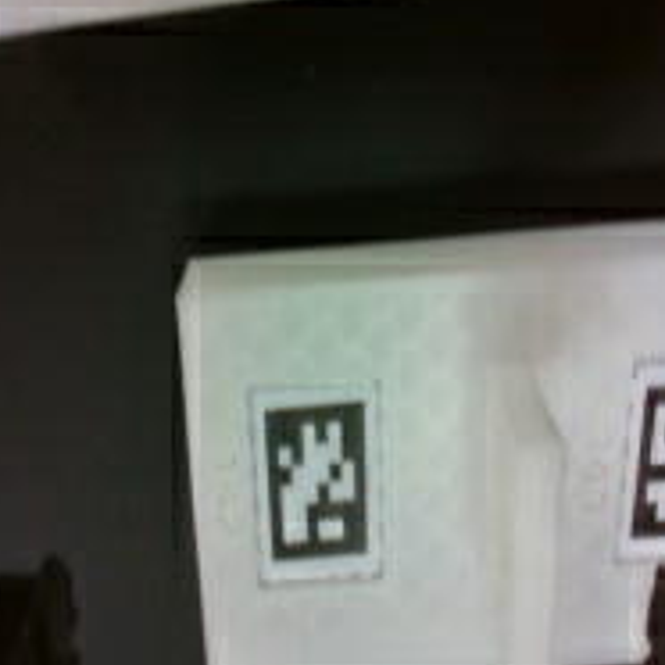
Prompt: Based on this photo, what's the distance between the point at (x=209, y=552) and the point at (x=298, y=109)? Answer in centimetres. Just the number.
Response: 5.4

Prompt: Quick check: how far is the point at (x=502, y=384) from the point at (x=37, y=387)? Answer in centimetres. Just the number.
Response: 9.8

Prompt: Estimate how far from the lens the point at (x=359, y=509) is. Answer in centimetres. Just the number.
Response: 11.6

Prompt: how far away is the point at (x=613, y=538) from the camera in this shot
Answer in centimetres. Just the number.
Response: 11.8

